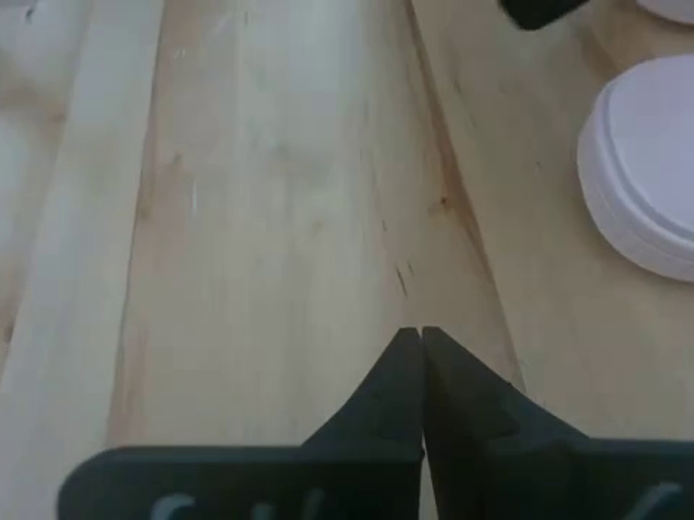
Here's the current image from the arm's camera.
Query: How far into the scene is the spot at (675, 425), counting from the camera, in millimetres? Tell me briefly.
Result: The spot at (675, 425) has a depth from the camera of 123 millimetres.
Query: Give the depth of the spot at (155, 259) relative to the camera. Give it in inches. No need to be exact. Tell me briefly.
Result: The camera is separated from the spot at (155, 259) by 8 inches.
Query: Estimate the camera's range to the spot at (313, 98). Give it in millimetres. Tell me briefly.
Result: The distance between the lens and the spot at (313, 98) is 217 millimetres.
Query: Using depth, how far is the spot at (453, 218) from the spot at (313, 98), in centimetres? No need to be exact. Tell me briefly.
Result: Going straight from the spot at (453, 218) to the spot at (313, 98) covers 9 centimetres.
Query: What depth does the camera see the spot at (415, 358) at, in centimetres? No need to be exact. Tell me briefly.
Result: The spot at (415, 358) is at a depth of 9 centimetres.
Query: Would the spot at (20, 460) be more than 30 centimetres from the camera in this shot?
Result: No.
